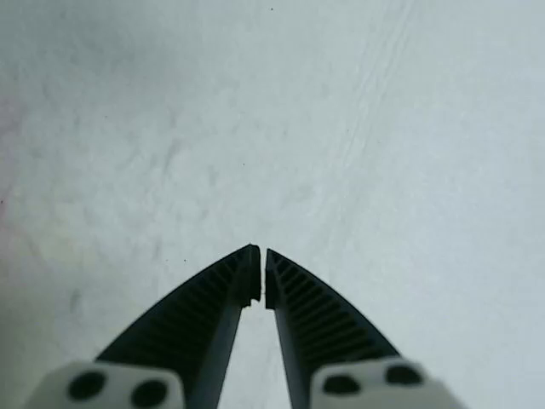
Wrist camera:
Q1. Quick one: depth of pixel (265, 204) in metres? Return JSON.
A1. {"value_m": 0.237}

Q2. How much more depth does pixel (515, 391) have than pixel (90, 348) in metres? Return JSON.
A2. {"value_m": 0.037}

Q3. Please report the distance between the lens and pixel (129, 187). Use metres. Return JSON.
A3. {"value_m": 0.227}

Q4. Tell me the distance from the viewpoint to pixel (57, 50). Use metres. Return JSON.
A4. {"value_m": 0.210}

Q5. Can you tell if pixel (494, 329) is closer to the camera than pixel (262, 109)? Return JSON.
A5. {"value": false}

